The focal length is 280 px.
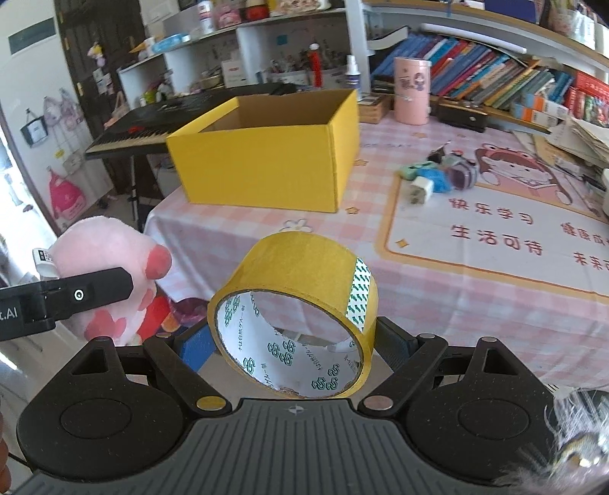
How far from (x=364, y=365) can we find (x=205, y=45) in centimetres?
143.2

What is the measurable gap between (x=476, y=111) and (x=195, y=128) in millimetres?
615

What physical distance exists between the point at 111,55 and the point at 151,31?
0.49 meters

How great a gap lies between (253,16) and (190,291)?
2.785 feet

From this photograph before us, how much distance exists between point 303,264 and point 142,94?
1573 millimetres

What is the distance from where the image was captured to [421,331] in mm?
314

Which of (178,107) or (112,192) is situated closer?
(178,107)

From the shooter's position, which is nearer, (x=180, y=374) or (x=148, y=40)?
(x=180, y=374)

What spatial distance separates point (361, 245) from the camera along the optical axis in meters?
0.31

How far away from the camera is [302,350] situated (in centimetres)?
15.3

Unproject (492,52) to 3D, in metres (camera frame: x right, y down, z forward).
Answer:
(0.540, -0.545, 0.480)

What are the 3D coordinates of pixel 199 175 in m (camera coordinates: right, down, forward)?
(-0.135, -0.111, 0.383)

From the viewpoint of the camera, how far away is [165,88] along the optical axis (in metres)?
1.06

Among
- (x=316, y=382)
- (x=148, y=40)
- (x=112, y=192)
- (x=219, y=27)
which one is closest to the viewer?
(x=316, y=382)

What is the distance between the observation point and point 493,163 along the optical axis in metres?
0.42

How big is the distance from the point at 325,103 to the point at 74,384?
50.6 cm

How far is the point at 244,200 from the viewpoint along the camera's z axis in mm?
389

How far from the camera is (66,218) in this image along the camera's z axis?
184.0cm

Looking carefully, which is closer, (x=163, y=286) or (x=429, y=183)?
(x=429, y=183)

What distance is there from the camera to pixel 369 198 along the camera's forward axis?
0.37m

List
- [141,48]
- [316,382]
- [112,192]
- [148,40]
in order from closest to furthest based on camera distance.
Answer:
[316,382]
[148,40]
[141,48]
[112,192]

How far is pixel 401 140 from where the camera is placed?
1.683ft

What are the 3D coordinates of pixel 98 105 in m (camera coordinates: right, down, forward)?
(-1.521, -1.154, 1.613)
